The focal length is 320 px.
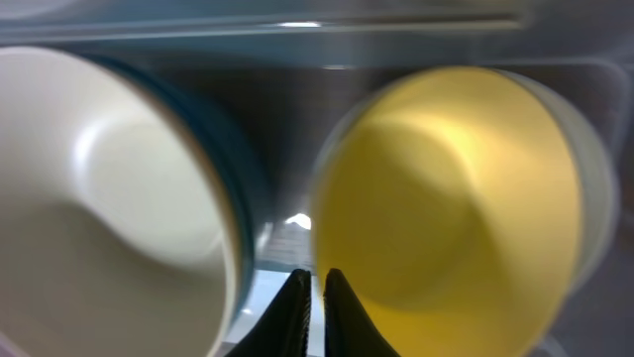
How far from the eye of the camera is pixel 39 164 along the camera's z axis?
19.5 cm

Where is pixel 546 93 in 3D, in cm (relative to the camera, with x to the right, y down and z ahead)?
(12.2, -4.4, 16.7)

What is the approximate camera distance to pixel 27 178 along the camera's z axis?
0.626ft

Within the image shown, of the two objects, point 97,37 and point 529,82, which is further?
point 97,37

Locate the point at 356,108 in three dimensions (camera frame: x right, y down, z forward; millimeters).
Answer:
(25, -40, 190)

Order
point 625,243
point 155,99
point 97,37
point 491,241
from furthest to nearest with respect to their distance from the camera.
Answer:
point 97,37
point 625,243
point 491,241
point 155,99

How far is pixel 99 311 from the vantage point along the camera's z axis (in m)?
0.19

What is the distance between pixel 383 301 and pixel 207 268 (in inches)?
4.34

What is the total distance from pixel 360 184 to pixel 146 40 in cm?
17.3

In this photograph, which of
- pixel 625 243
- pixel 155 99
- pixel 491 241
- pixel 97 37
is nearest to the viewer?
pixel 155 99

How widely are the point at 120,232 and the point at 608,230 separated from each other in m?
0.30

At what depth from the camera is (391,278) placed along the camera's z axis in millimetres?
172

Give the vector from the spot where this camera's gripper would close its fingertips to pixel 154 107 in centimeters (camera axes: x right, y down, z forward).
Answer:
(-6.0, -6.1, 2.5)

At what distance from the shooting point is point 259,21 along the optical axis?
0.19m

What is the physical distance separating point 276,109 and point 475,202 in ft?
0.42

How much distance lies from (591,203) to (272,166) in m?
0.19

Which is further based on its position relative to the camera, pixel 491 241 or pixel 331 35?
pixel 331 35

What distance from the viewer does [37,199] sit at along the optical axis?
19.7cm

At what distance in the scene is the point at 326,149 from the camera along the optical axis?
0.20 metres

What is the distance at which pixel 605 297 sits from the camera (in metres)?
0.19

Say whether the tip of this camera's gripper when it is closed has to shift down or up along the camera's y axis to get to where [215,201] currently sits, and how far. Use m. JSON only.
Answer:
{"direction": "up", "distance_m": 0.025}

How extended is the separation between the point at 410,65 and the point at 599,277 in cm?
16.8

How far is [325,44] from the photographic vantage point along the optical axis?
189 mm

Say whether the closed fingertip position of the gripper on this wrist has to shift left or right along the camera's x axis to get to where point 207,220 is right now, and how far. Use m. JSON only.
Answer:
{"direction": "left", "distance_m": 0.068}

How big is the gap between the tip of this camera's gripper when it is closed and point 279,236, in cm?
13.8

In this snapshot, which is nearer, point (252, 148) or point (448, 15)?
point (448, 15)

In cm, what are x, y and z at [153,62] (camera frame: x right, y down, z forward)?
(-10.9, -7.8, 21.7)
